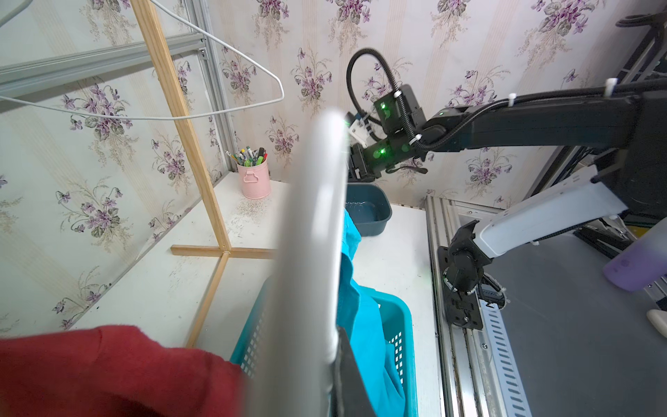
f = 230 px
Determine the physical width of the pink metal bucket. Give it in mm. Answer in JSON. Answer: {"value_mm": 88}
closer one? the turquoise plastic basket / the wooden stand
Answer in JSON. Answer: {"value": "wooden stand"}
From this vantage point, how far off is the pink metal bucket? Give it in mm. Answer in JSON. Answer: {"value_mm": 713}
